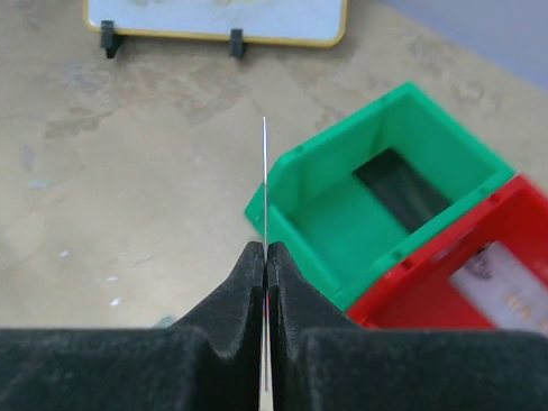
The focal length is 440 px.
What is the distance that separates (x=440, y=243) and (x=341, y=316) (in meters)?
0.246

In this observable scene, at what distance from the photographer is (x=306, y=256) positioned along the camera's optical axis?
0.346 metres

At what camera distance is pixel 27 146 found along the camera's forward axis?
0.459 m

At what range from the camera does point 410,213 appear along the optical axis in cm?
40.6

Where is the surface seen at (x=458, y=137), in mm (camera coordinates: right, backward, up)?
(150, -358, 55)

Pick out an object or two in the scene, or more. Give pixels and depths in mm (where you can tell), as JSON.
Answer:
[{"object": "thin card", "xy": [265, 171]}, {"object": "pale card", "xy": [514, 288], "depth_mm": 368}, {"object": "dark card", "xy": [401, 185], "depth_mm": 421}]

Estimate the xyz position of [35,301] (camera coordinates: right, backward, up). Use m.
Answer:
(-0.207, -0.377, -0.083)

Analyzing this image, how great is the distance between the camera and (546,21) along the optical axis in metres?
0.444

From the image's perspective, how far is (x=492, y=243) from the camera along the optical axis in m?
0.385

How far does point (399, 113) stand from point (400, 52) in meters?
0.159

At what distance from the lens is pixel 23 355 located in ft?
0.108

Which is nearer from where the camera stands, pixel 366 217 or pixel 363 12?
pixel 366 217

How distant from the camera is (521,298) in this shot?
36.5 centimetres

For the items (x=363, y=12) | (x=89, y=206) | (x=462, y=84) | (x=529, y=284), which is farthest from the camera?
(x=363, y=12)

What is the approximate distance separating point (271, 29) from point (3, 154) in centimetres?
31.7

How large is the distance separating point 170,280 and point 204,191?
0.093 m

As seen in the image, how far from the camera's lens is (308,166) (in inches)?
14.55

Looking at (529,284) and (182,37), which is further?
(182,37)
